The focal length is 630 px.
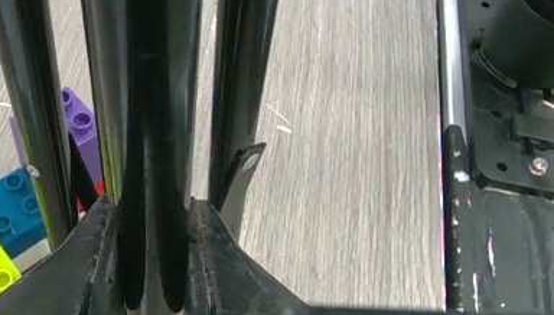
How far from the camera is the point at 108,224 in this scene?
11.7 cm

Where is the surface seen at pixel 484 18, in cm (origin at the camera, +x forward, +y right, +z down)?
(46.4, 14.1, -9.7)

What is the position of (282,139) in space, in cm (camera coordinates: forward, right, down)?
(38.6, 0.2, -1.1)

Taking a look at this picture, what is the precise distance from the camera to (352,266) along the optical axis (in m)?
0.349

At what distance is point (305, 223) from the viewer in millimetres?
357

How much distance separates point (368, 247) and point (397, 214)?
2.9 centimetres

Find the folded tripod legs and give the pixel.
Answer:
(147, 5)

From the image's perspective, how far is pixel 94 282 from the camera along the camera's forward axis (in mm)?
90

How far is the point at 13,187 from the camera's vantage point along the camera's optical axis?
28.2cm

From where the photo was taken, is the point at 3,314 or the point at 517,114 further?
the point at 517,114

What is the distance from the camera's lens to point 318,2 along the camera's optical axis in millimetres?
459

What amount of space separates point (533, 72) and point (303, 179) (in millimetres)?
162

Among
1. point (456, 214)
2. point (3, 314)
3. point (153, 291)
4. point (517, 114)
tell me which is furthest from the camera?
point (517, 114)

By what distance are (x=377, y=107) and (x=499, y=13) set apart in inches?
3.76

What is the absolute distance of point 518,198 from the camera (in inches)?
15.45

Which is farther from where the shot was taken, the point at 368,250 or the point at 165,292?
the point at 368,250

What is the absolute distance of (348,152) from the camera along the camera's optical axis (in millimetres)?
390

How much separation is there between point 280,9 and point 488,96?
148 mm
